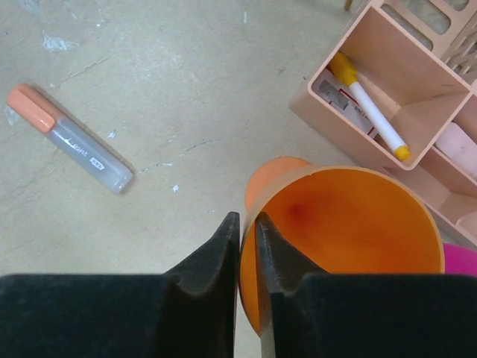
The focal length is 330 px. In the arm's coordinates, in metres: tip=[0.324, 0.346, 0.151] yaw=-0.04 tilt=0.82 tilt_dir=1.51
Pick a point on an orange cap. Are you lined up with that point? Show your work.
Orange cap: at (30, 104)
Where the gripper would land if it went straight down: (246, 189)
Error right in the image ≈ -0.174 m
Error up in the image ≈ 0.071 m
Image right, in the arm's axes = (cos(yaw), sin(yaw)) = (cos(-0.04), sin(-0.04)) = (0.999, -0.040)
Image up, in the arm's axes = (-sin(yaw), cos(yaw)) = (0.040, 0.999)
Move = error right · image right + error up · image up = -0.174 · (0.999, -0.040) + 0.071 · (0.040, 0.999) = (-0.171, 0.078) m
Goal = tip + move = (0.324, 0.346) + (-0.171, 0.078) = (0.153, 0.424) m
Distance to move = √((-0.171)² + 0.078²) = 0.188 m
Lined up (within 0.02 m)? 0.188 ≥ 0.02, so no
